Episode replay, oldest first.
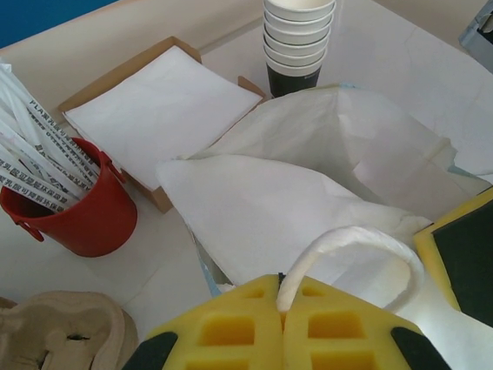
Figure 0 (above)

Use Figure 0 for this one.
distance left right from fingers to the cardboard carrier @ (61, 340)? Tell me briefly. It's 8.0 inches left.
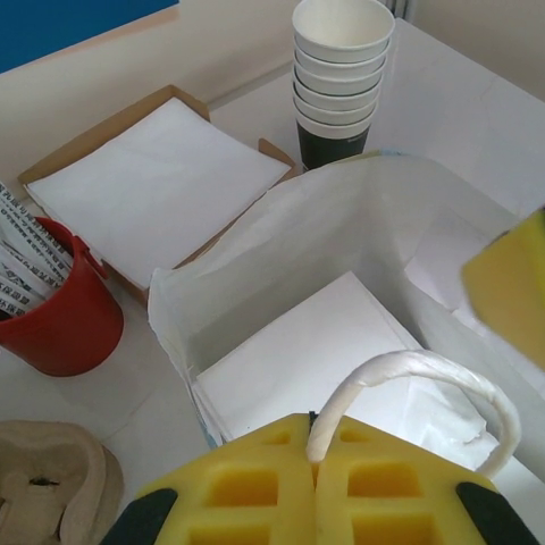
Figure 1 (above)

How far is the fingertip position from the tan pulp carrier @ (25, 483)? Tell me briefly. Roughly 12.4 inches.
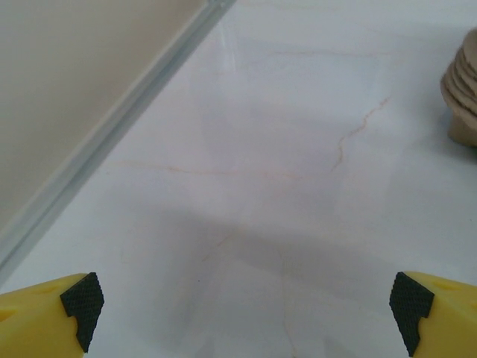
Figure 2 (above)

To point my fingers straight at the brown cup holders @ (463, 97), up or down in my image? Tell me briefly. Up, in the image.
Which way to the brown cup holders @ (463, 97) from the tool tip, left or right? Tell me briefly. Right, that's it.
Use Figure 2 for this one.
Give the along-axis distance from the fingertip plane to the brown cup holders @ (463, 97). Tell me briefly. About 4.1 inches along the axis.
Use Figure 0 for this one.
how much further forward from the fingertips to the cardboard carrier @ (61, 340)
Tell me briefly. Approx. 5.6 inches.
